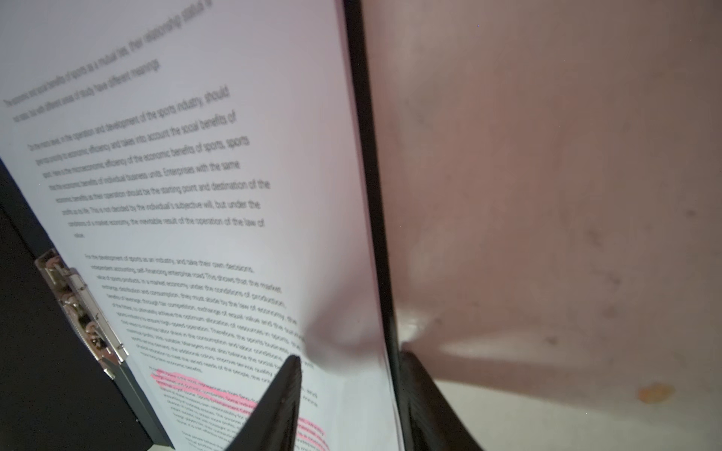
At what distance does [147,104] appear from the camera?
0.275 ft

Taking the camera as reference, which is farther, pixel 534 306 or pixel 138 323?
pixel 138 323

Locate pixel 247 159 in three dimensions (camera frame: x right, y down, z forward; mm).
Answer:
(-31, -19, 78)

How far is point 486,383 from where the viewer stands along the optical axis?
3.32 inches

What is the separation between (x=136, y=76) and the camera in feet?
0.267

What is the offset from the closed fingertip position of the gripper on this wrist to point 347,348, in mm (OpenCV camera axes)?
(0, -4, 6)

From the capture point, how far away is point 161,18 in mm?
71

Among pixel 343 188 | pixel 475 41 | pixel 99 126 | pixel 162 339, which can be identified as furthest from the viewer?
pixel 162 339

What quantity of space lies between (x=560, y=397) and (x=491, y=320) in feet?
0.103

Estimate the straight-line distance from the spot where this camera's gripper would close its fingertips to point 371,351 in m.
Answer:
0.011

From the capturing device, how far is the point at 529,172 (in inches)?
2.28

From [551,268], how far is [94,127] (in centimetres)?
16.1

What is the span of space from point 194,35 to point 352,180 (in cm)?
5.6

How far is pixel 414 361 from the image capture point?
0.283ft

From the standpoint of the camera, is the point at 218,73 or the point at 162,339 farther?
the point at 162,339

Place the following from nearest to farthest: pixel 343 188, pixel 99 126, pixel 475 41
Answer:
1. pixel 475 41
2. pixel 343 188
3. pixel 99 126

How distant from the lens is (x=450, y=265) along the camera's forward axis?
7.4 cm

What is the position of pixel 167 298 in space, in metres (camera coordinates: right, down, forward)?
(-0.093, 0.036, 0.130)

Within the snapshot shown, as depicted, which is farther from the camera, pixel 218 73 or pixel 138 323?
pixel 138 323

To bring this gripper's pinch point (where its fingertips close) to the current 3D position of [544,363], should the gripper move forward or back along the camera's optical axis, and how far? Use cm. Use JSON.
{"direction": "back", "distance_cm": 2.0}

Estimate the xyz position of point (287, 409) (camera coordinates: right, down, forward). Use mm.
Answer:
(-18, 51, 74)

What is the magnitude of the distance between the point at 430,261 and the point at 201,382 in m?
0.161

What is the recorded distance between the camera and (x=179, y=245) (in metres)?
0.108

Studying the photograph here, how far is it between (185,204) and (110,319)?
0.465 ft

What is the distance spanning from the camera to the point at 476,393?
0.286 ft

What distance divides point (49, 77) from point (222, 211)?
0.282 ft

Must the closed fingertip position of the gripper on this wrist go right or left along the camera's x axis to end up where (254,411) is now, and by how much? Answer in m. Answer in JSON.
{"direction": "left", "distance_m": 0.024}
